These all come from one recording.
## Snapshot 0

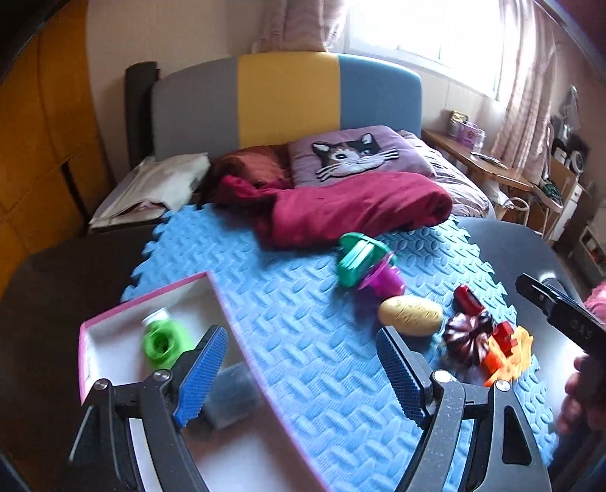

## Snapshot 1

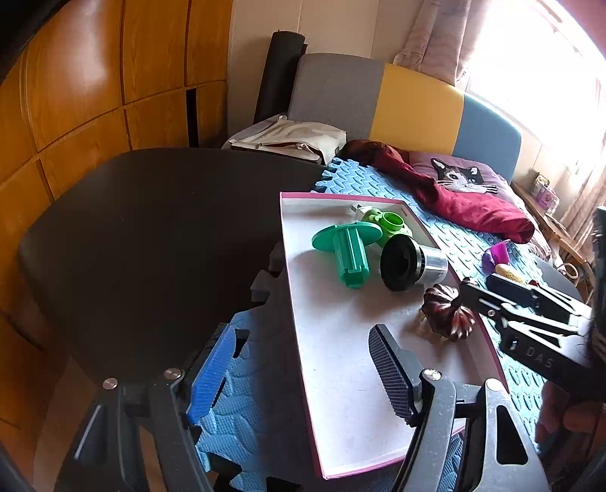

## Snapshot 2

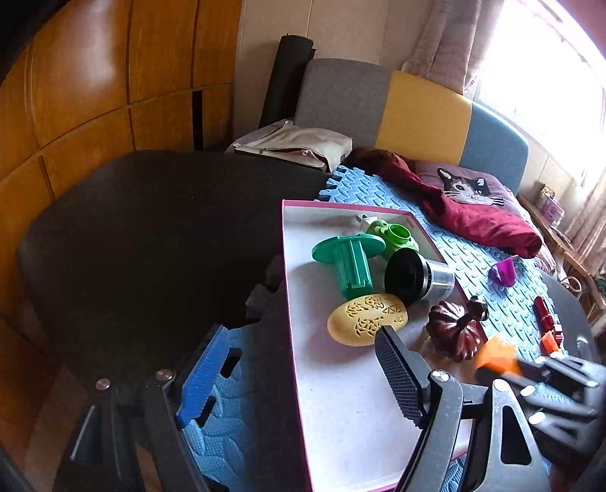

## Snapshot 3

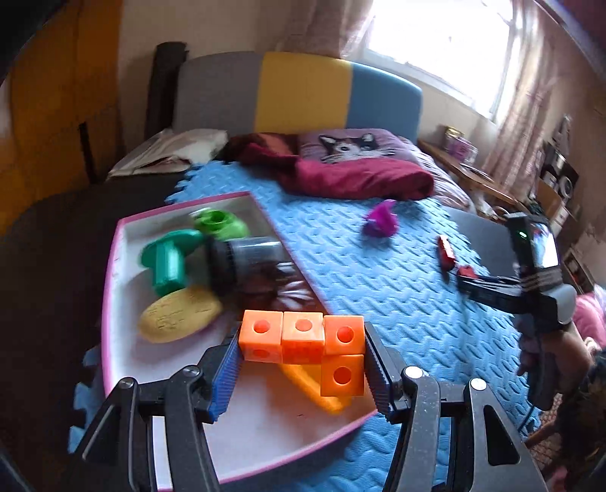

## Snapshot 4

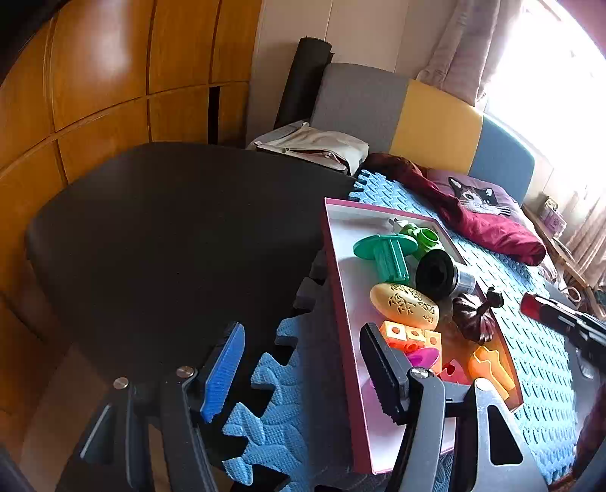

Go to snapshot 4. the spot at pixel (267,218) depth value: 31.5 centimetres
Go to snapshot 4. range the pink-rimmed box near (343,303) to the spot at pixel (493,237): 41.3 centimetres
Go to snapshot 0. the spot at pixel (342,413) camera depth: 17.3 centimetres
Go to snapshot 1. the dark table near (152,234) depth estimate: 27.7 centimetres
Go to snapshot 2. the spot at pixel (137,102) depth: 54.8 centimetres
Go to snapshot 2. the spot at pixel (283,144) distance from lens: 60.9 centimetres
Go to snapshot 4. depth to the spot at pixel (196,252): 25.2 centimetres
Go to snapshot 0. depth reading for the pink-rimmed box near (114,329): 20.3 centimetres
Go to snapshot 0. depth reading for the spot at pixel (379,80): 65.8 centimetres
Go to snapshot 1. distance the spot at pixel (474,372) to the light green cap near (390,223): 19.2 centimetres
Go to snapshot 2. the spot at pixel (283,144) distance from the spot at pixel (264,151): 7.4 centimetres
